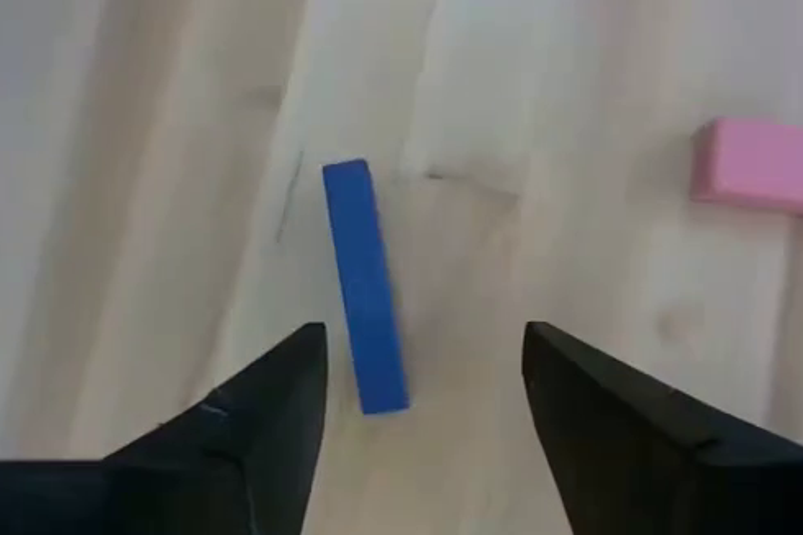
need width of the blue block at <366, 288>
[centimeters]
1.4 cm
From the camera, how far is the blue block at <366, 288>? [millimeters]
156 mm
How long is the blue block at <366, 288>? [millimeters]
75 mm
